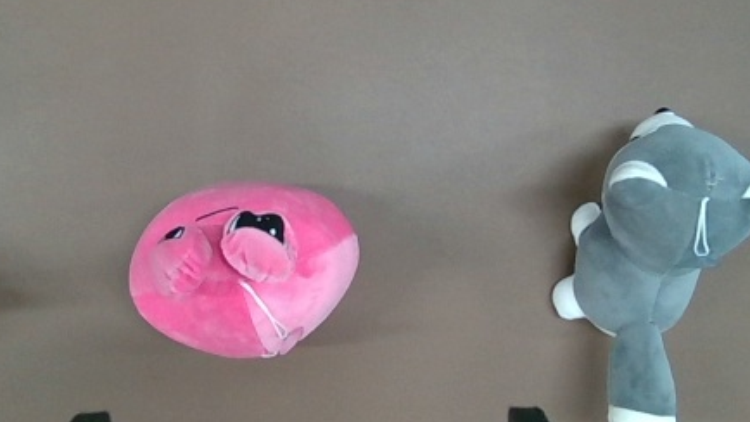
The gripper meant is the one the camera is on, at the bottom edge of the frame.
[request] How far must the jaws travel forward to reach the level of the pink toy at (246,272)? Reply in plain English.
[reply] Projected onto the approach axis, the distance from the fingertips to the pink toy at (246,272) comes to 11.8 in.
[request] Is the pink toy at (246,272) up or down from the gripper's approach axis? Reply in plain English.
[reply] In the tool frame, the vertical direction toward the pink toy at (246,272) is down.
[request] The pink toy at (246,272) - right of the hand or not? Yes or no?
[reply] No.
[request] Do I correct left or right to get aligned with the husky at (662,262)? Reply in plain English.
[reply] To bring the tool in line with the husky at (662,262), nudge it right.
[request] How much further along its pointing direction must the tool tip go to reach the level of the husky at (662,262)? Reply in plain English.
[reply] For the fingertips to be even with the husky at (662,262), the arm must advance 13.8 in.
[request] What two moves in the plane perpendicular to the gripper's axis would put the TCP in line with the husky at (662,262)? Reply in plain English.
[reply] The alignment correction needed for the husky at (662,262) in the tool frame is 10.0 in right and 1.9 in down.
